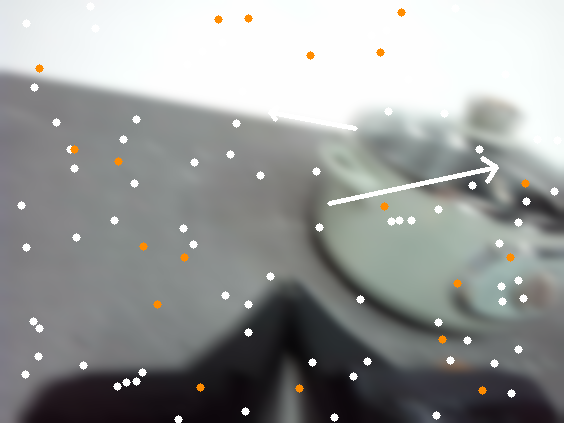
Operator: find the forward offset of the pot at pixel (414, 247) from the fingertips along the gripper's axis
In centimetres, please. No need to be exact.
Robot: 19
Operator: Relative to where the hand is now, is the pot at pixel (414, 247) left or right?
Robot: right
